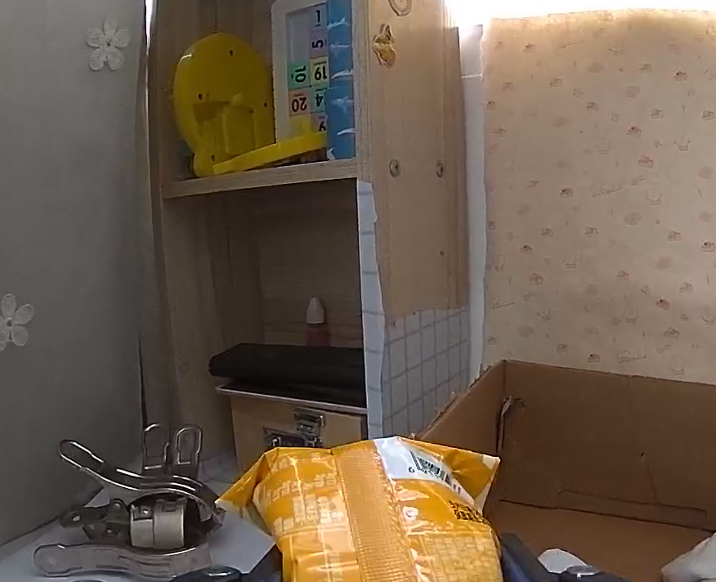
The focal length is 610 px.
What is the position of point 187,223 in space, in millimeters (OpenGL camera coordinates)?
(-143, 60, -498)

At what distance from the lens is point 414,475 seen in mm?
132

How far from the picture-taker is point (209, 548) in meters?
0.382

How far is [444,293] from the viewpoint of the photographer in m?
0.445

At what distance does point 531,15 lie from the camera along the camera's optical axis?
0.415m

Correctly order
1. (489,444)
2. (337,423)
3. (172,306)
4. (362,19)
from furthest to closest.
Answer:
(172,306) → (337,423) → (489,444) → (362,19)

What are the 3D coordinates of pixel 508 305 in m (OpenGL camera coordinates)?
(0.116, -0.010, -0.461)

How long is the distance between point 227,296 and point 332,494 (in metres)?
0.432

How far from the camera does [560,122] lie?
1.365 ft

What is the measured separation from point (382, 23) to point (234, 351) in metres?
0.289

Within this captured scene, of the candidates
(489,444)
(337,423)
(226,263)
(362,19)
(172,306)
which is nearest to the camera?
(362,19)

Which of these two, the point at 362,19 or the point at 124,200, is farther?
the point at 124,200

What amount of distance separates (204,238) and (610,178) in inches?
13.04

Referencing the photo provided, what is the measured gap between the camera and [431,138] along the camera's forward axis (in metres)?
0.416

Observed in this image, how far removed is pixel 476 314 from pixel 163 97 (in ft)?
1.018

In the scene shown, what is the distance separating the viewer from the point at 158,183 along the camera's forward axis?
1.551ft

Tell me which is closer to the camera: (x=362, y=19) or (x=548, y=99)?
(x=362, y=19)

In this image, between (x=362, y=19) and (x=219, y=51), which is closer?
(x=362, y=19)

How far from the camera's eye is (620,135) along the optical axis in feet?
1.292

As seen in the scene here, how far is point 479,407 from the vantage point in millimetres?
372

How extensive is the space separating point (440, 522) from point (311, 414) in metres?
0.344

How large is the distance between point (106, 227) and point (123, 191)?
2.8 centimetres

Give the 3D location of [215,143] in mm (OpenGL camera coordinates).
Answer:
(-111, 118, -460)
